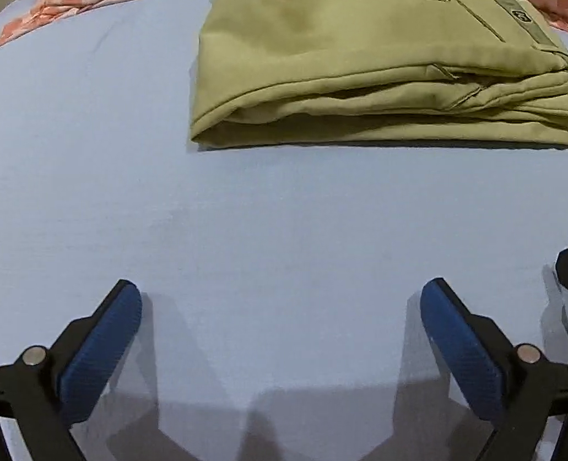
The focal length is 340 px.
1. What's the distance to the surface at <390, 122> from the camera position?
6.0 inches.
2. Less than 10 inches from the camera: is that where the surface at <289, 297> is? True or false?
True.
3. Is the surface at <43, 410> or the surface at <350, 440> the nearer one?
The surface at <43, 410>.
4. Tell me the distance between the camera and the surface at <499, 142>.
6.3 inches.
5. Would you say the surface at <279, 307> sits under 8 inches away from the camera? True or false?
True.
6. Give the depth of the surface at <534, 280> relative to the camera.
4.8 inches.
